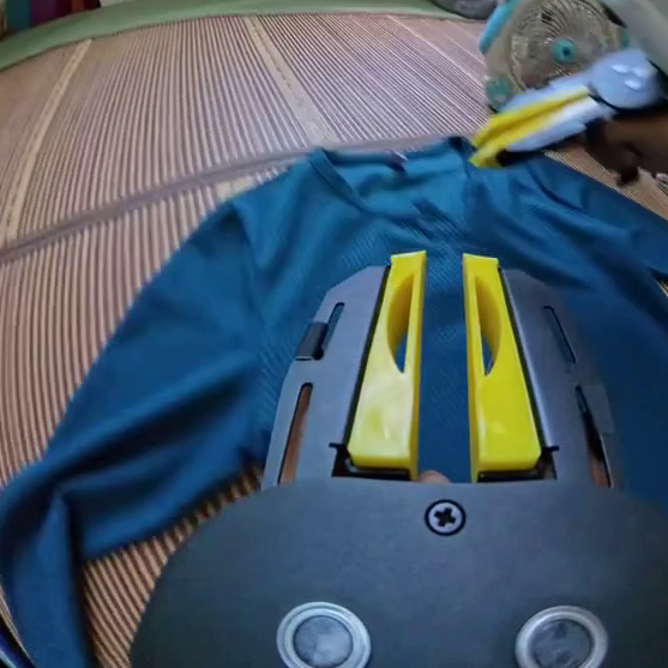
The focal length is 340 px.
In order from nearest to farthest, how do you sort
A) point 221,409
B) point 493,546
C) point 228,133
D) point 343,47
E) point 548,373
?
1. point 493,546
2. point 548,373
3. point 221,409
4. point 228,133
5. point 343,47

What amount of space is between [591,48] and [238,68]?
0.620 metres

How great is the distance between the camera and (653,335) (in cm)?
27.9

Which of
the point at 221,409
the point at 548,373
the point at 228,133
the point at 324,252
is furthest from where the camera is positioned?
the point at 228,133

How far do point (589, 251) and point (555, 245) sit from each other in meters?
0.050

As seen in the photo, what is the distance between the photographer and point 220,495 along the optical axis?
0.219 m

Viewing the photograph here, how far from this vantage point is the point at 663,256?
0.317m

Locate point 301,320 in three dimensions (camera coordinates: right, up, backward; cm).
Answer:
(-2.5, 1.0, -26.6)

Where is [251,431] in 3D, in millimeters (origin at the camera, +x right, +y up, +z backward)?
(-56, -64, -223)

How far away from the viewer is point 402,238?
0.310m

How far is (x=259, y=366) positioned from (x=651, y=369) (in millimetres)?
395

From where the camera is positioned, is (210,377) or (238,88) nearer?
(210,377)

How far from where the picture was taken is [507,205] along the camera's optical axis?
1.125ft

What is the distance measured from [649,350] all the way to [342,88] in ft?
1.892

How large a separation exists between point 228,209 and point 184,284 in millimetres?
82

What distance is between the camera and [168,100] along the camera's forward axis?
1.336 ft

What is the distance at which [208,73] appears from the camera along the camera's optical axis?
0.442 metres

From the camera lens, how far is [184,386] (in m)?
0.235

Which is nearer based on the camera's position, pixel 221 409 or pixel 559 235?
pixel 221 409

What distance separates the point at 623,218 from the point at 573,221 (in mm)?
115

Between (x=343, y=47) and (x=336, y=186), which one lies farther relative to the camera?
(x=343, y=47)

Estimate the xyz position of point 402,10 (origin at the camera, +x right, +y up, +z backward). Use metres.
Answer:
(0.135, 0.946, -0.684)

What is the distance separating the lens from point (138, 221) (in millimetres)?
316
